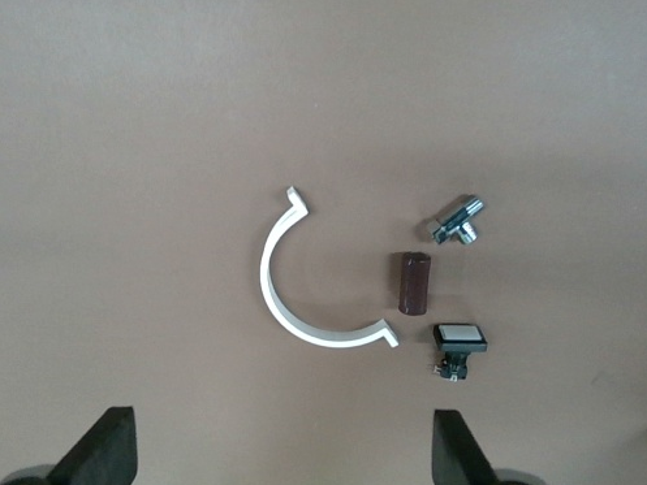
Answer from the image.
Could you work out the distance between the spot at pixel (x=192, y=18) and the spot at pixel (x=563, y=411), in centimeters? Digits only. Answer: 58.5
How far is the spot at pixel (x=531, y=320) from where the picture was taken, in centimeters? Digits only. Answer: 55.6
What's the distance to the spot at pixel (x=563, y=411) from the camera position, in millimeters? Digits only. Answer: 591
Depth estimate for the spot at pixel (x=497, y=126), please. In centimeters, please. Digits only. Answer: 49.5
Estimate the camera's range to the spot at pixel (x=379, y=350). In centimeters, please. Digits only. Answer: 56.2
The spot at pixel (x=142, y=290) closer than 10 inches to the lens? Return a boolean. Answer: false
